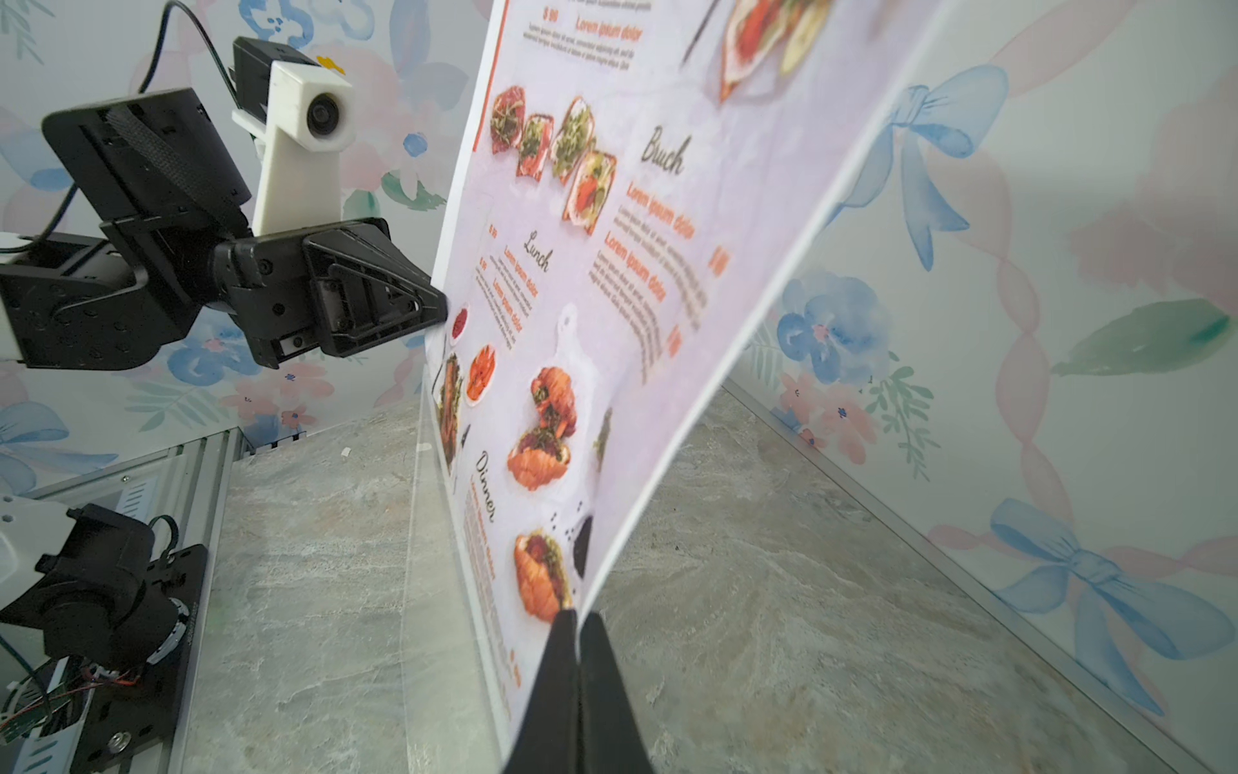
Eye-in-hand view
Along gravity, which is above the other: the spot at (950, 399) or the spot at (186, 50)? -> The spot at (186, 50) is higher.
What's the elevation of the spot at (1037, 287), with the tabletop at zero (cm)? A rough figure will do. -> It's 27 cm up.
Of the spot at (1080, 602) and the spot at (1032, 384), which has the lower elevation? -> The spot at (1080, 602) is lower.
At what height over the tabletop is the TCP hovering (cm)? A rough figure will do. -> The tips are 35 cm up.
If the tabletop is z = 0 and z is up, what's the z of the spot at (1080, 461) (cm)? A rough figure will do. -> It's 16 cm up.
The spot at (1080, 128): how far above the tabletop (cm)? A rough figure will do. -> Its height is 37 cm.
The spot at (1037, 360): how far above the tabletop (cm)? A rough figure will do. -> Its height is 22 cm.
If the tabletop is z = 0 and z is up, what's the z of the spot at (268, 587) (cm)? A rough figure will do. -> Its height is 0 cm.
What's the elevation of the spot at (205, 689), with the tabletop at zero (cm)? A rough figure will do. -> It's 0 cm up.
